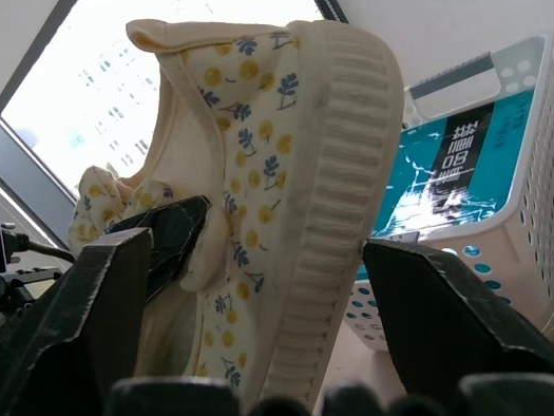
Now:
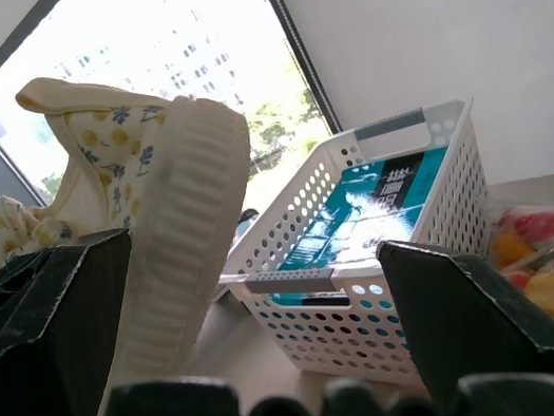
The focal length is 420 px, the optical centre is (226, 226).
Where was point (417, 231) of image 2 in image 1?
[516, 185]
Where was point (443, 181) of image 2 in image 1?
[535, 124]
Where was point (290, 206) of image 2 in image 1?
hidden
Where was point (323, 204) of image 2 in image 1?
hidden
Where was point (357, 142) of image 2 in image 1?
[413, 101]
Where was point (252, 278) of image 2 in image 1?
hidden
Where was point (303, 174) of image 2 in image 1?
hidden
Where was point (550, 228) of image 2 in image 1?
out of view
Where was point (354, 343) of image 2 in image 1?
hidden
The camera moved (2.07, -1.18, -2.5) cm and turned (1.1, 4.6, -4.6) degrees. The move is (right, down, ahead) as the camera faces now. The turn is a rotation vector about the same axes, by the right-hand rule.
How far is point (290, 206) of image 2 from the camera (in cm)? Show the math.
In image 1: hidden, so can't triangulate
Depth by eye ≈ 44.9 cm
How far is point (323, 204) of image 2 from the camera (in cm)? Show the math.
In image 1: hidden, so can't triangulate
Depth by eye ≈ 46.8 cm
